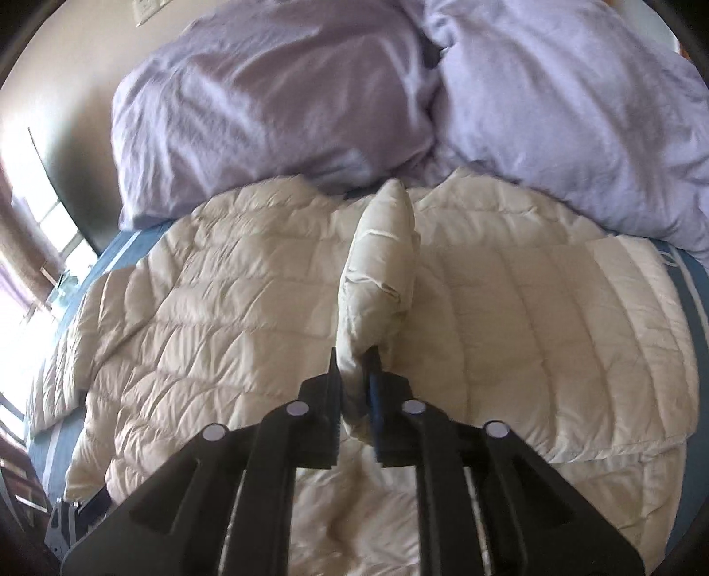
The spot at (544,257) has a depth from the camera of 7 inches.
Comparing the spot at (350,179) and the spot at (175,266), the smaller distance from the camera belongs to the spot at (175,266).
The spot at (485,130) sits 9 inches from the camera.
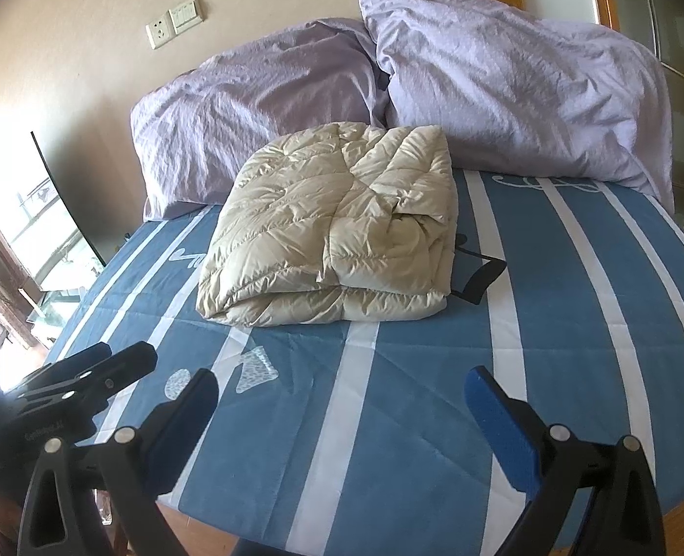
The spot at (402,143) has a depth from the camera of 13 inches.
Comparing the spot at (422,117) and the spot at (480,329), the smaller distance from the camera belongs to the spot at (480,329).
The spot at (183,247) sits 19 inches from the camera.
